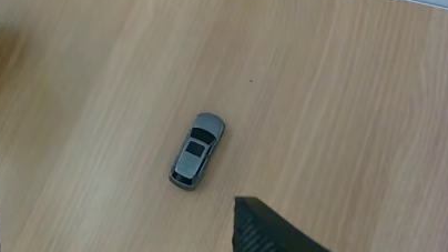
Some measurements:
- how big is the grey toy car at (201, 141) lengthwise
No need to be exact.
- 3 inches
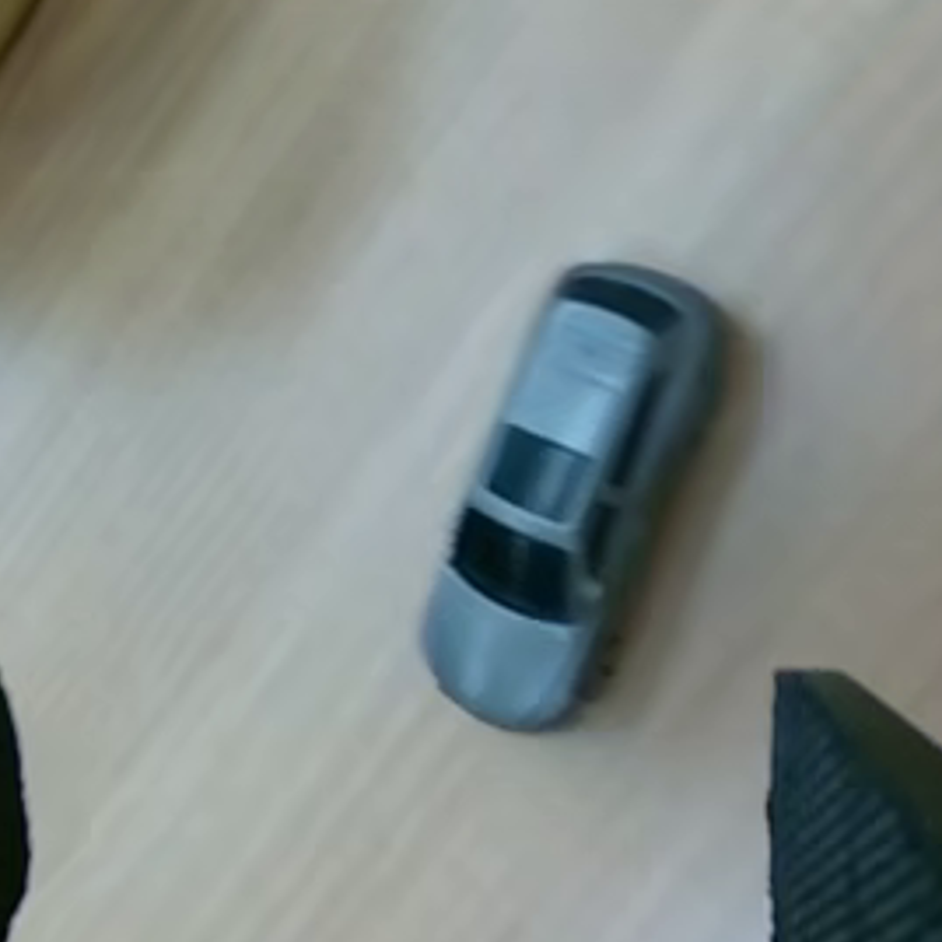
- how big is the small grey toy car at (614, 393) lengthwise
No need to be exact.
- 3 inches
